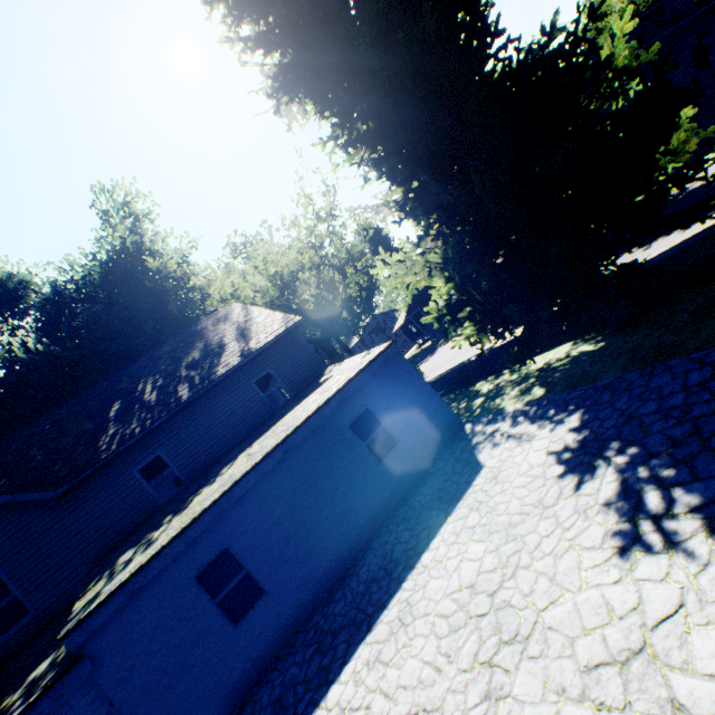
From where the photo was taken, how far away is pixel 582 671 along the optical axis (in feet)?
10.9

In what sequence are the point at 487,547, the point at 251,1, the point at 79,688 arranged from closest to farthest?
the point at 487,547, the point at 251,1, the point at 79,688

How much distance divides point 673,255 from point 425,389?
6.88m

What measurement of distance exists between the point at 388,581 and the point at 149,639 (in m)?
5.02

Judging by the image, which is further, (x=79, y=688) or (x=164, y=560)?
(x=79, y=688)

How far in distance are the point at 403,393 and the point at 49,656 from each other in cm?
1033

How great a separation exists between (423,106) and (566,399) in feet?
23.3

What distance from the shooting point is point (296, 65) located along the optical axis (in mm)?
8961

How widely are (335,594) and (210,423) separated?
8.04m

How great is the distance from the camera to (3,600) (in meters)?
10.2

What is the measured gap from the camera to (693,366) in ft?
18.5

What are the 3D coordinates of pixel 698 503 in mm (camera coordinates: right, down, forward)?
(3638, 1554, 3811)

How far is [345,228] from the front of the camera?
96.6 feet

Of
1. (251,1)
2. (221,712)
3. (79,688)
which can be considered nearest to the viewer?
(221,712)

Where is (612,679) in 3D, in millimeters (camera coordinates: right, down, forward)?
(2215, 2796, 3102)

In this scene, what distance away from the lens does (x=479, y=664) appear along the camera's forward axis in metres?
4.14

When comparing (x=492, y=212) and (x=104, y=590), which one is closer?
(x=492, y=212)

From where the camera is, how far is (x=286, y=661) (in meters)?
7.32

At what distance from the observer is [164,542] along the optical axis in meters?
7.84

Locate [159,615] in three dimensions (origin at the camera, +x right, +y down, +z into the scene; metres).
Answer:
(-4.13, 5.36, 7.45)

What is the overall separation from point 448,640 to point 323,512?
4948 mm

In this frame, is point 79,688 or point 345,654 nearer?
point 345,654

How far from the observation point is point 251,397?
14516mm
